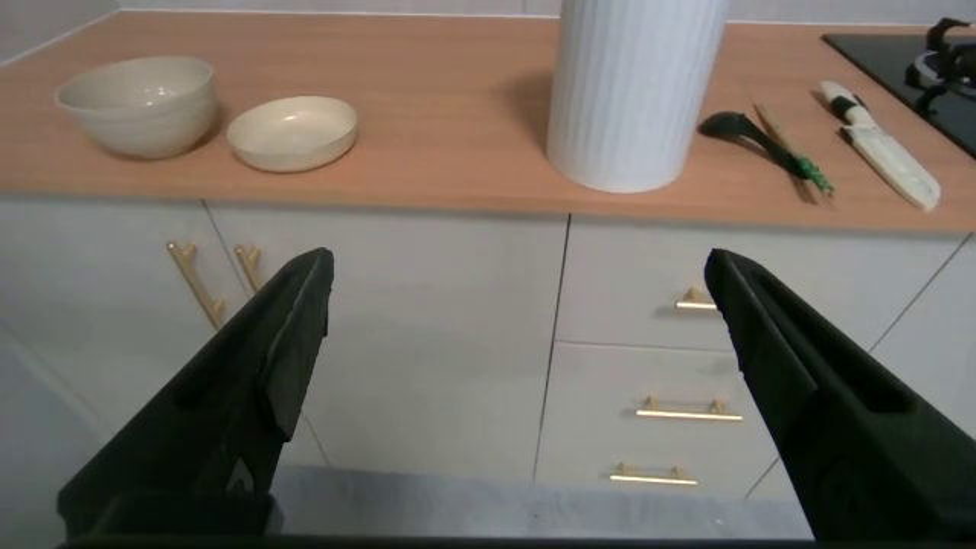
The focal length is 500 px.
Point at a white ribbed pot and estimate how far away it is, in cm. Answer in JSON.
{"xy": [638, 44], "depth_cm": 36.4}
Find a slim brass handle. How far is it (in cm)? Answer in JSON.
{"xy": [180, 253], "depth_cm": 52.5}
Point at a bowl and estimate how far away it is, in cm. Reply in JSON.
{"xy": [150, 86], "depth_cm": 52.8}
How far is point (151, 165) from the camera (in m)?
0.475
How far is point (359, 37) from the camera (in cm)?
77.9
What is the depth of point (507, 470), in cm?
84.6
